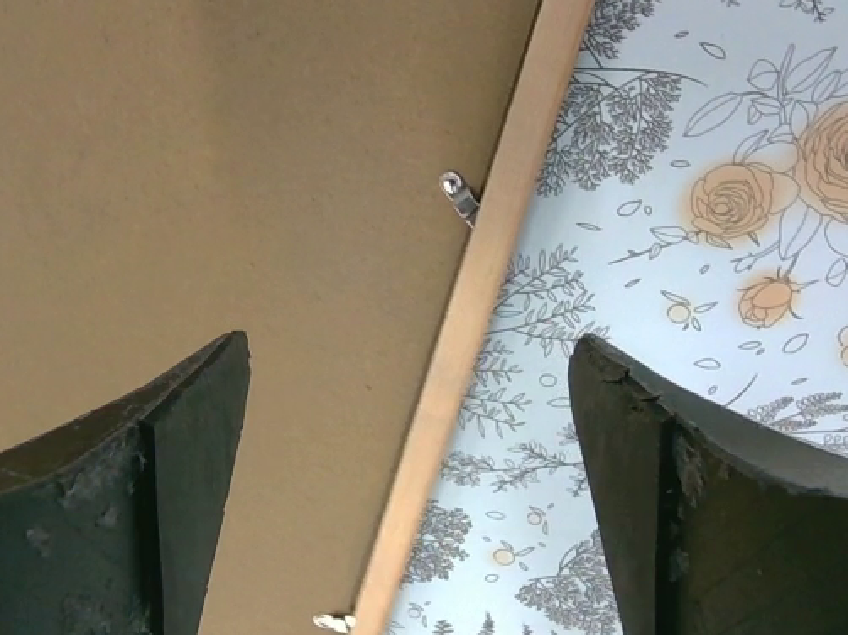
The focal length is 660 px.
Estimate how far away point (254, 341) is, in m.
0.276
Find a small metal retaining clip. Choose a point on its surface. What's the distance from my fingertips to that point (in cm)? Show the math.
Where the fingertips would meet: at (406, 351), depth ≈ 14.9 cm
Small metal retaining clip: at (458, 193), depth ≈ 23.8 cm
Forward = object depth − fingertip depth = 23.8 − 14.9 = 8.9 cm
Right of the fingertips ≈ 1.7 cm
Down from the fingertips ≈ -4.6 cm
Straight-line distance = √(forward² + right² + down²) = √(8.9² + 1.7² + (-4.6)²) = 10.2 cm
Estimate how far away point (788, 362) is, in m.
0.240
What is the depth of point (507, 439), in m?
0.272
